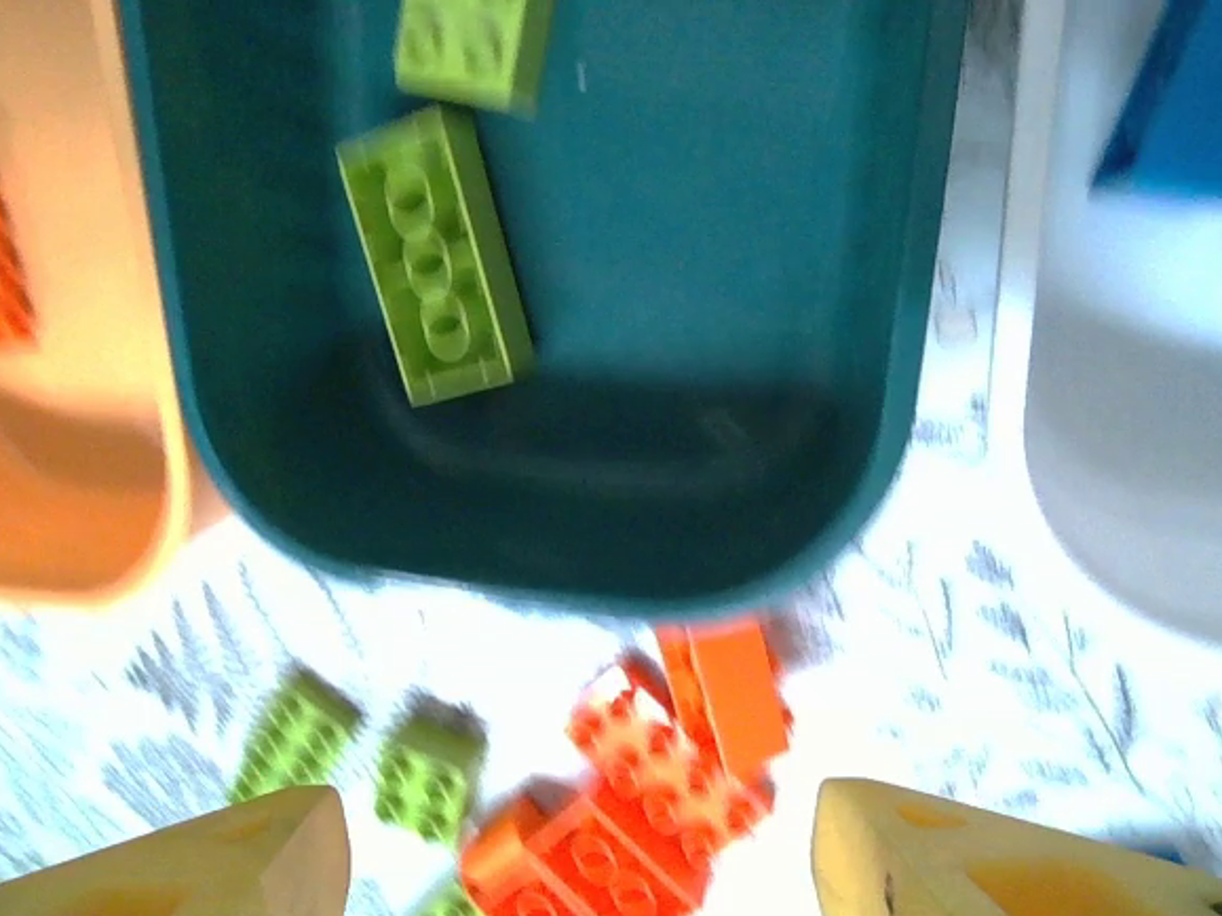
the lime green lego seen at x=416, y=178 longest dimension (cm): 6.9
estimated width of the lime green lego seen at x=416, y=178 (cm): 3.6
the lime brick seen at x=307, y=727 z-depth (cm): 29.1
